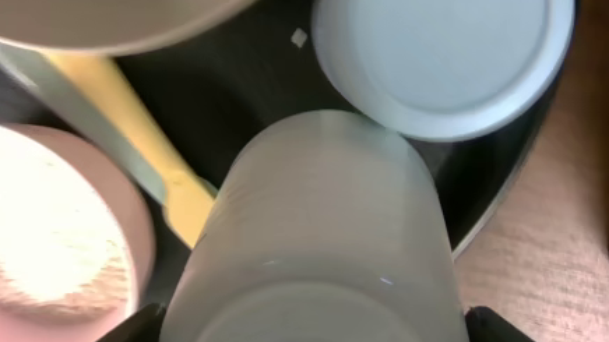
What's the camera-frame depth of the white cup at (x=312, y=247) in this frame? about 74 mm
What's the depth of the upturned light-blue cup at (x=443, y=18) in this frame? about 101 mm
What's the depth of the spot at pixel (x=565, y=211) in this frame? about 198 mm
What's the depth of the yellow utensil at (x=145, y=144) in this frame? about 199 mm
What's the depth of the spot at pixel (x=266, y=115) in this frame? about 198 mm
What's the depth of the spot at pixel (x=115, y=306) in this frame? about 218 mm
